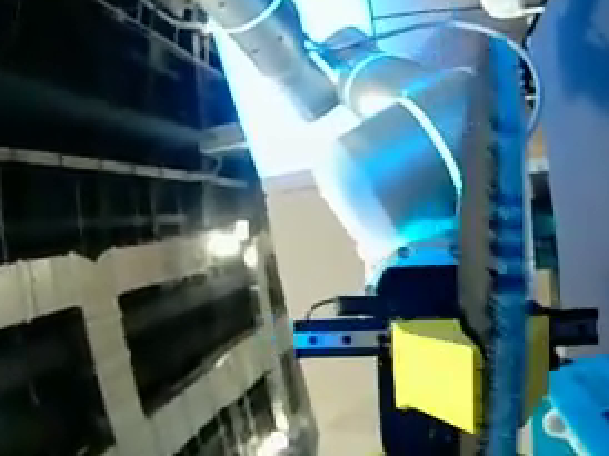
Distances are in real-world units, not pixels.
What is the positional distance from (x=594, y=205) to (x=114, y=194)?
485.4 centimetres

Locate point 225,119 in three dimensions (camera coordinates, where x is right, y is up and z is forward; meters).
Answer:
(-1.158, 1.504, 6.444)

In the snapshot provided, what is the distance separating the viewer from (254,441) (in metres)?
5.952

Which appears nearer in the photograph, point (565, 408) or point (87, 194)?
point (565, 408)

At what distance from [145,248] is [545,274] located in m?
4.366

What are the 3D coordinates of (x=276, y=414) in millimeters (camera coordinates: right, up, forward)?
(-501, -2607, 6366)

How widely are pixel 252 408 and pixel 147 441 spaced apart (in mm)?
1940

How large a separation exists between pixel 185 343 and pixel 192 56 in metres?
3.731

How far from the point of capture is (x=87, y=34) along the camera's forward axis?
14.825 feet

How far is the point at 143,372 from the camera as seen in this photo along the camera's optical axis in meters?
4.671

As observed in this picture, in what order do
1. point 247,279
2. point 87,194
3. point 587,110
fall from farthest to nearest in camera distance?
1. point 247,279
2. point 87,194
3. point 587,110

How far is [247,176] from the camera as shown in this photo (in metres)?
6.422

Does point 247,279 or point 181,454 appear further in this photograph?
point 247,279

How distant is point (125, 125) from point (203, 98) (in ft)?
4.968

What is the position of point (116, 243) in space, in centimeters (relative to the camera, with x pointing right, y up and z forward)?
(-201.7, -11.5, 471.8)

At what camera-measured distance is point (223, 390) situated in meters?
5.699

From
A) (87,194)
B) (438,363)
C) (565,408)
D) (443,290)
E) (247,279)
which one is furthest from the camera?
(247,279)

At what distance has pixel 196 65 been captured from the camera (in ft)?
20.333

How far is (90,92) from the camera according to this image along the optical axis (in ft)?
14.943

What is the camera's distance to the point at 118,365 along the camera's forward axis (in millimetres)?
4413

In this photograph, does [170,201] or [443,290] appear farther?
[170,201]

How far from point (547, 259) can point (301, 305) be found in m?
1.424

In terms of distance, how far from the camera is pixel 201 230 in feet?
19.391
